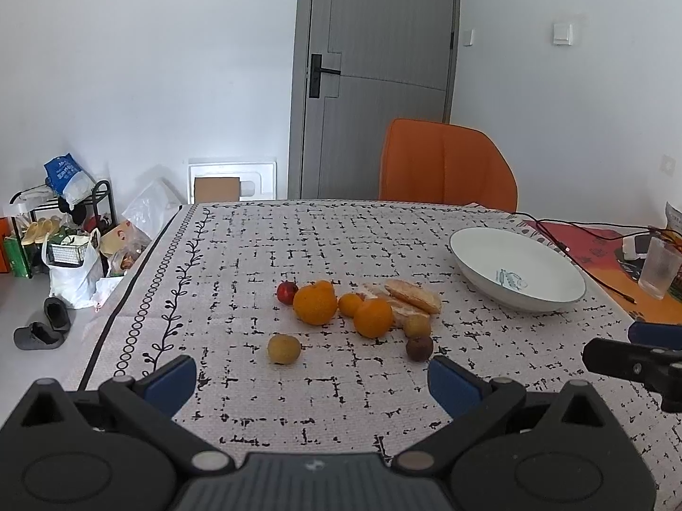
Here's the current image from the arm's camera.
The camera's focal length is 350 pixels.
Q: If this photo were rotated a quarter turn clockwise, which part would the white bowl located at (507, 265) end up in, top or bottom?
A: Bottom
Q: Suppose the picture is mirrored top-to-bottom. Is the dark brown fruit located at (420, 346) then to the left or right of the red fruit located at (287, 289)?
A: Right
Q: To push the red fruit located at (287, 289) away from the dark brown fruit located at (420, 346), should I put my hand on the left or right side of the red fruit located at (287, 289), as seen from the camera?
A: Right
